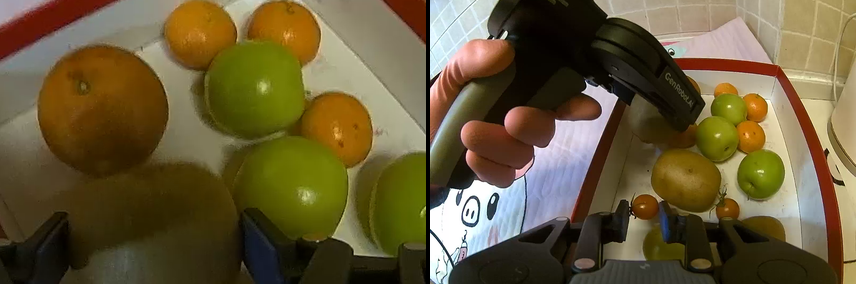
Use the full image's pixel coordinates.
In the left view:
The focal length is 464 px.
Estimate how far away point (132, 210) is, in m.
0.124
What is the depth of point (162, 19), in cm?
24.6
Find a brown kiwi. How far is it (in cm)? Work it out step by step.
Position in the image: (154, 251)
Opposite edges: (76, 259), (240, 246)
Size in the image = √((240 − 76)² + (259 − 246)²) = 165 px
Actual size ≈ 4.6 cm
Depth = focal length × actual size / size in the image = 464 × 4.6 / 165 = 12.9 cm
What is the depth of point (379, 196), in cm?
19.0
